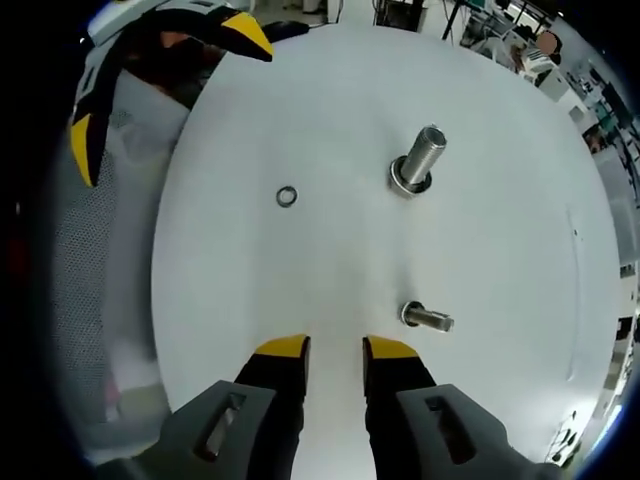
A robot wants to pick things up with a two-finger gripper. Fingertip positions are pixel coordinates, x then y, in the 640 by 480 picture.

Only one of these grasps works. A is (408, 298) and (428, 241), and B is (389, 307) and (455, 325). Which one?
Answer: B

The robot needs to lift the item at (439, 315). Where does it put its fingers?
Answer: [[393, 315], [452, 317]]

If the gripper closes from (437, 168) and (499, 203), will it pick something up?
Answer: No

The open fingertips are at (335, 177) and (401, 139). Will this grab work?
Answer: No

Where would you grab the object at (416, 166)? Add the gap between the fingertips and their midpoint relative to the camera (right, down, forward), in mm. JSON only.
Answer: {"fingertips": [[379, 144], [454, 182]], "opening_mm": 62, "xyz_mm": [65, -59, 135]}

